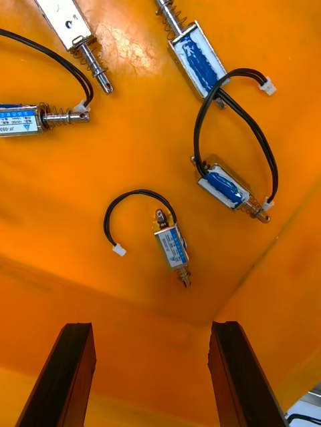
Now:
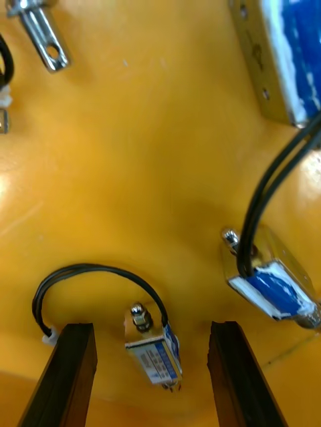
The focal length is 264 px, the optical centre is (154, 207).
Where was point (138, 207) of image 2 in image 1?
[149, 155]
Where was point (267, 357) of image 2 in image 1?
[250, 261]
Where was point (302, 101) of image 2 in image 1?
[205, 88]
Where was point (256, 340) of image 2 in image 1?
[238, 246]
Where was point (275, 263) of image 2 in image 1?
[216, 166]
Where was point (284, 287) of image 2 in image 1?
[227, 182]
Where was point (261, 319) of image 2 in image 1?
[236, 227]
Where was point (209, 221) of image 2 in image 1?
[187, 159]
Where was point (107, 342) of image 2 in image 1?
[142, 253]
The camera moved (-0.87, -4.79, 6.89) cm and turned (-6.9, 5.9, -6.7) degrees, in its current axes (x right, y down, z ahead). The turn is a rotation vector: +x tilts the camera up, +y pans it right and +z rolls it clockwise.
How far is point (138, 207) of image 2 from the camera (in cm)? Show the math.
In image 1: (149, 155)
Lens distortion: small
Corrected for the turn = (149, 155) rotated by (6.9, -5.9, 6.7) degrees = (129, 119)
Parallax in y = 119 - 207 = -88 px
Pixels from centre = 119 - 207 = -88 px
Depth = (focal length * move down - pixels from centre * move ahead) / parallax = (264 * (-4.79) - (-88) * 6.89) / (-88) = (-1264.56 - (-606.32)) / (-88) = -658.24 / (-88) = 7.5 cm
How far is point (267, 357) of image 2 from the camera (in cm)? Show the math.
In image 1: (250, 261)
Lens distortion: small
Corrected for the turn = (250, 261) rotated by (6.9, -5.9, 6.7) degrees = (214, 236)
Parallax in y = 236 - 357 = -121 px
Pixels from centre = 236 - 207 = 29 px
Depth = (focal length * move down - pixels from centre * move ahead) / parallax = (264 * (-4.79) - 29 * 6.89) / (-121) = (-1264.56 - 199.81) / (-121) = -1464.37 / (-121) = 12.1 cm
